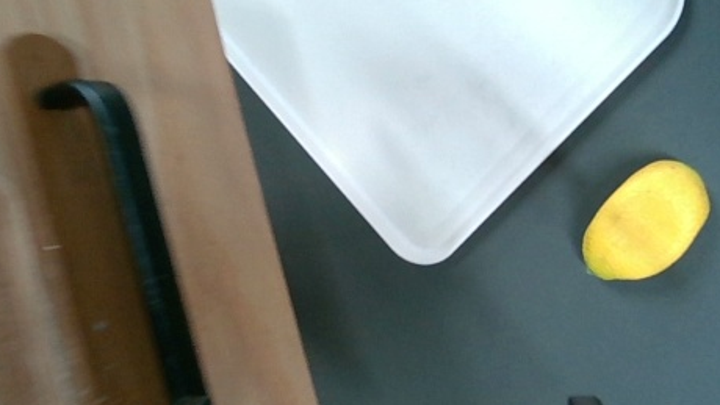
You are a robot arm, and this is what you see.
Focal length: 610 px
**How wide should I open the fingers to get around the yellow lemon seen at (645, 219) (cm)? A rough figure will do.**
roughly 6 cm

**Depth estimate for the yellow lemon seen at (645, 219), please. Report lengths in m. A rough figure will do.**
That's 0.36 m.

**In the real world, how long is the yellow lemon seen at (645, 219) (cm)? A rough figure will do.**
I make the yellow lemon seen at (645, 219) about 9 cm.

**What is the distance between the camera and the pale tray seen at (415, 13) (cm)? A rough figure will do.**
43 cm or so.

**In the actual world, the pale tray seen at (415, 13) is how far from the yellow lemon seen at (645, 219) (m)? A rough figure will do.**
~0.21 m

